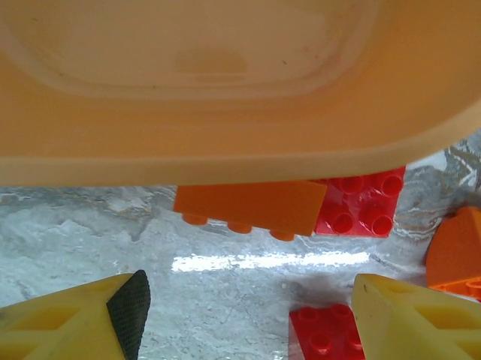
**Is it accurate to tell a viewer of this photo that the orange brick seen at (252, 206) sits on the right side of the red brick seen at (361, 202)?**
no

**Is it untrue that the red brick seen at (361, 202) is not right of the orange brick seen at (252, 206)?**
yes

